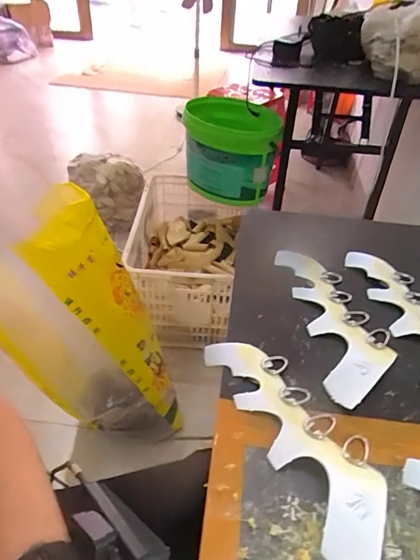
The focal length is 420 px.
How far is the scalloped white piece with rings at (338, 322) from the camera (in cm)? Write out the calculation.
Endpoints: (287, 250), (351, 410)
Actual size ≈ 18.9 cm
Size in pixels = √((351 − 287)² + (410 − 250)²) = 172 px
Depth = focal length × actual size ÷ size in pixels = 420 × 18.9 ÷ 172 = 46.2 cm
